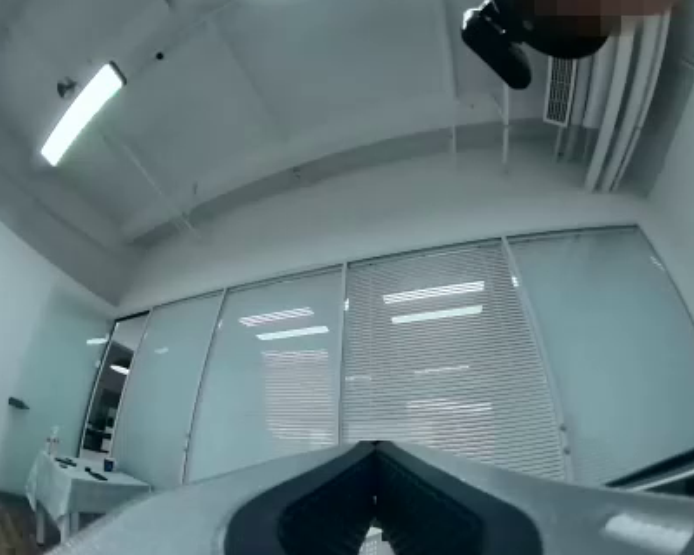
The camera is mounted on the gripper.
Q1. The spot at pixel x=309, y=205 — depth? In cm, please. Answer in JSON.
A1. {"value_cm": 264.7}

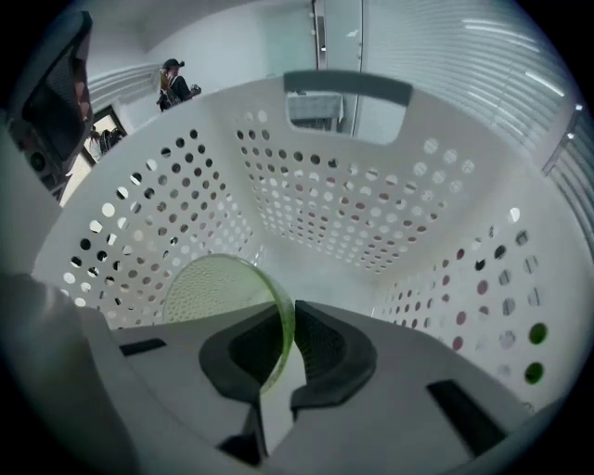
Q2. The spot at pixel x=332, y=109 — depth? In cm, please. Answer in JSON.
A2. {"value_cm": 109.4}

